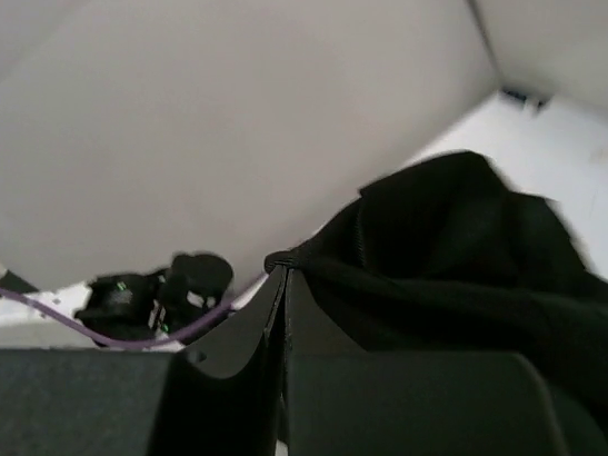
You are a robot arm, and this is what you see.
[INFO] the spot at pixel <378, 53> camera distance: 78 centimetres
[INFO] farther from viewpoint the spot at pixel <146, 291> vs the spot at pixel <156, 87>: The spot at pixel <156, 87>
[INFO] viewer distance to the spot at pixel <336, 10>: 73 centimetres
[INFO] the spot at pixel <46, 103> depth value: 70 centimetres
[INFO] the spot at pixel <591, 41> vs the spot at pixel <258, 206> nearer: The spot at pixel <591, 41>
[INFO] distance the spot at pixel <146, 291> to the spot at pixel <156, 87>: 39 centimetres
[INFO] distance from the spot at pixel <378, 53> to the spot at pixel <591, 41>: 34 centimetres
